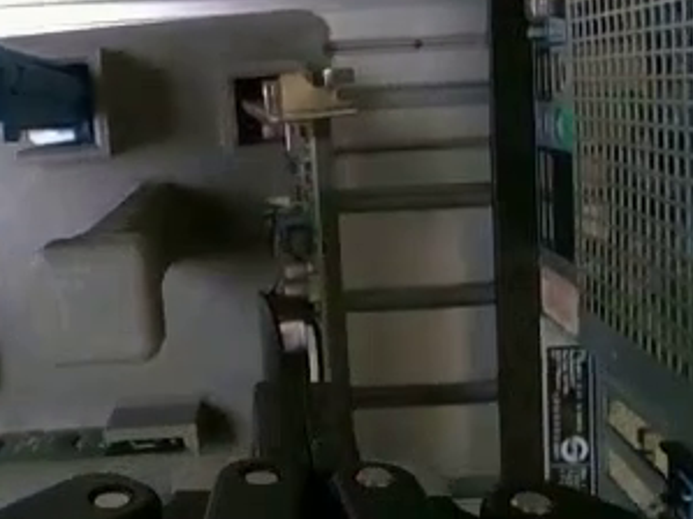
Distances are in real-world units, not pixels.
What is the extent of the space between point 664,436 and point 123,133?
0.200 metres

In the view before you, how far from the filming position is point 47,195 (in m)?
0.343

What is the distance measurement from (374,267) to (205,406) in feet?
0.283

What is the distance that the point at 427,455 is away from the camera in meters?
0.380

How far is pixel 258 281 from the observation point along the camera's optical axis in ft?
1.173

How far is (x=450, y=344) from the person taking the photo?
37.4 cm

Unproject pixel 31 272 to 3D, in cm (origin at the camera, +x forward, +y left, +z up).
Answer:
(34.7, 12.3, -0.5)

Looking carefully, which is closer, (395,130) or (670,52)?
(670,52)

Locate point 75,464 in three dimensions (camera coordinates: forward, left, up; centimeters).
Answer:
(35.0, 10.5, -7.9)

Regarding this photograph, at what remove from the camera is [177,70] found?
1.114ft

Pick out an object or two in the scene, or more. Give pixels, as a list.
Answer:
- gpu [300,207]

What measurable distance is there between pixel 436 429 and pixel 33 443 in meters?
0.158

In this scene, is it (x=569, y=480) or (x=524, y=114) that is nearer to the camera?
(x=524, y=114)

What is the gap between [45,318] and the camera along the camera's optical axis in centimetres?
21.1

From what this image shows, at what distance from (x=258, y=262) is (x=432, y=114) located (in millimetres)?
89

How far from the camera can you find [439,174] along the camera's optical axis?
362 millimetres

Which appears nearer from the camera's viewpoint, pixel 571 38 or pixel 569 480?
pixel 571 38

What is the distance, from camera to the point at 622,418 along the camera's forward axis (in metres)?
0.349
